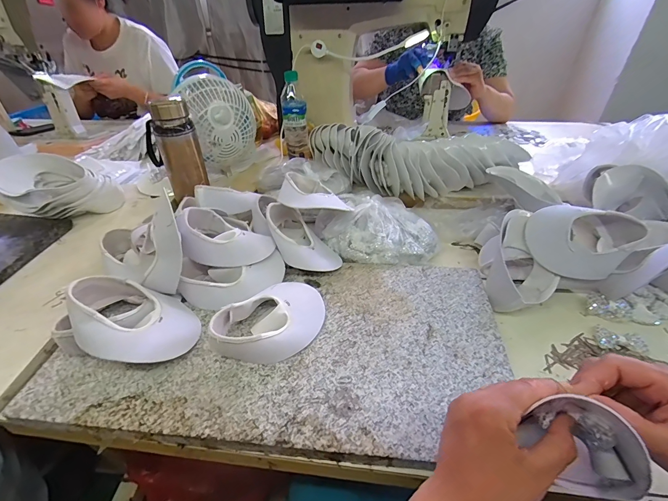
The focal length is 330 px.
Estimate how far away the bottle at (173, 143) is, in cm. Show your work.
Edges: (159, 98), (187, 196)
Actual span ≈ 21.2 cm
Apparent span = √((187 − 159)² + (196 − 98)²) = 102 px
Depth = focal length × actual span / apparent span = 330 × 21.2 / 102 = 68.6 cm
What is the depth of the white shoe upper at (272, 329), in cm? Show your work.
Edges: (211, 348), (323, 300)
Actual span ≈ 16.7 cm
Apparent span = √((323 − 211)² + (348 − 300)²) = 122 px
Depth = focal length × actual span / apparent span = 330 × 16.7 / 122 = 45.2 cm
